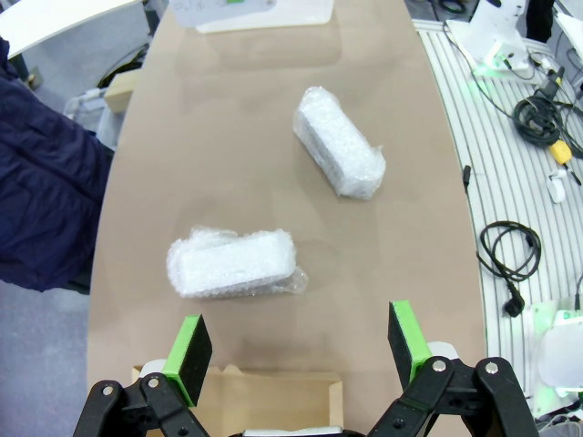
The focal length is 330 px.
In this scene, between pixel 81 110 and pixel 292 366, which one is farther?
pixel 81 110

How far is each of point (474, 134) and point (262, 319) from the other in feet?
2.019

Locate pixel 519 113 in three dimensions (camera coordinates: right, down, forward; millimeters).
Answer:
(574, -282, 674)

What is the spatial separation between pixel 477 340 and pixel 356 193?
0.919 feet

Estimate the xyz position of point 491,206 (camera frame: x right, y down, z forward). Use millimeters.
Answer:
(413, -37, 610)

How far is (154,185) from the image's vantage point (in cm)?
50.9

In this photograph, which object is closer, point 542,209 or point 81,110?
point 542,209

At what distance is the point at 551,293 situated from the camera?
53.7 centimetres

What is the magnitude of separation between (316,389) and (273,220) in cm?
24.3

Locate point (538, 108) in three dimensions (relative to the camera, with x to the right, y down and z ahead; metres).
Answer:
(0.635, -0.299, 0.657)

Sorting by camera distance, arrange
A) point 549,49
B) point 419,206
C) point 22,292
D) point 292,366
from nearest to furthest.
1. point 292,366
2. point 419,206
3. point 549,49
4. point 22,292

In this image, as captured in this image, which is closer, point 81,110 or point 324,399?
point 324,399

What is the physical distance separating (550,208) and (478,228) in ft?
0.736

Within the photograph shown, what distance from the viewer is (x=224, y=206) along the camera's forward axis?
0.490m

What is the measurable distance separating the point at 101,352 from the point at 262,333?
25.9 centimetres

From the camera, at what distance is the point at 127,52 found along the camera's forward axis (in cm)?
191.4

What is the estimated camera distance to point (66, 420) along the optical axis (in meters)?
1.209

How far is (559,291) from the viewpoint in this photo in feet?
1.762

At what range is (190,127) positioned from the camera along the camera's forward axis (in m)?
0.543

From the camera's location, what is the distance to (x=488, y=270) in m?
0.562

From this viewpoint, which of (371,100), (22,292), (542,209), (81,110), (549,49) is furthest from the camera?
(81,110)

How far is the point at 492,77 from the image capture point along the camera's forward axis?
2.371ft
